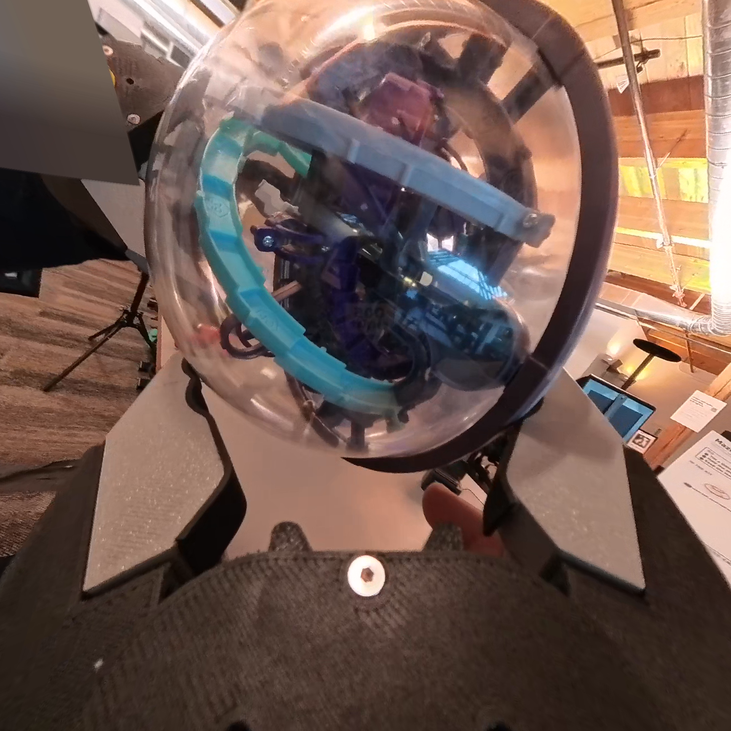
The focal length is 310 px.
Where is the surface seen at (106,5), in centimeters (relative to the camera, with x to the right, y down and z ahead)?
(-379.6, -528.7, 450.0)

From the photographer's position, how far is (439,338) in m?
0.077

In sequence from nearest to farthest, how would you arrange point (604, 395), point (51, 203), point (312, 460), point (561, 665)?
point (561, 665), point (51, 203), point (312, 460), point (604, 395)

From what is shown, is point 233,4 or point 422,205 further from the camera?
point 233,4

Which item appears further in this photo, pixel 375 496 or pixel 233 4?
pixel 233 4

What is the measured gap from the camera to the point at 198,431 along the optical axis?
0.082m

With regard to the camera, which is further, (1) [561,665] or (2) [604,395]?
(2) [604,395]

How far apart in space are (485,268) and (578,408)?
53 mm

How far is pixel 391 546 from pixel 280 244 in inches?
20.19

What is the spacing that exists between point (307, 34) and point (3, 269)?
353mm

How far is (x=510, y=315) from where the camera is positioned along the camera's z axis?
0.072m

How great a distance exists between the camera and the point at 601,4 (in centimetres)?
187.8

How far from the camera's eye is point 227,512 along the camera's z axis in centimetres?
6.8

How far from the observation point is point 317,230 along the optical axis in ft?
0.248

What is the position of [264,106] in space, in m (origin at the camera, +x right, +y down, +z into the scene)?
(-0.023, -0.058, 0.069)

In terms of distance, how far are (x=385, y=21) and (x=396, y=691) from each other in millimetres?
125

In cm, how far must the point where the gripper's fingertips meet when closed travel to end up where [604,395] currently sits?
82.3

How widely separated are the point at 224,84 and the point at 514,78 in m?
0.067

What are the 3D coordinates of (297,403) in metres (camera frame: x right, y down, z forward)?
(-0.020, 0.011, 0.089)

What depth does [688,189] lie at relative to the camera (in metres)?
3.158

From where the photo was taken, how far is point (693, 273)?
4.036 metres

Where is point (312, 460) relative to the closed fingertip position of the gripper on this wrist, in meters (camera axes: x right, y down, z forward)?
(-0.096, 0.189, 0.411)

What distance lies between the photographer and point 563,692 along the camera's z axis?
3.9 cm

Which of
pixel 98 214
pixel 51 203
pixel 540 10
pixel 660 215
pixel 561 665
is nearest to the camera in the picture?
pixel 561 665

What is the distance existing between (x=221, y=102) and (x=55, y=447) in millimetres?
1565

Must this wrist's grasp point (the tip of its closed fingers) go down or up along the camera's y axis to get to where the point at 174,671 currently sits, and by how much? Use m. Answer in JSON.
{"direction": "down", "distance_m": 0.054}

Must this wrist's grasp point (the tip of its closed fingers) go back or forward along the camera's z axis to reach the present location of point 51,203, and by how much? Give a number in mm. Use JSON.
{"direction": "forward", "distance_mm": 74}
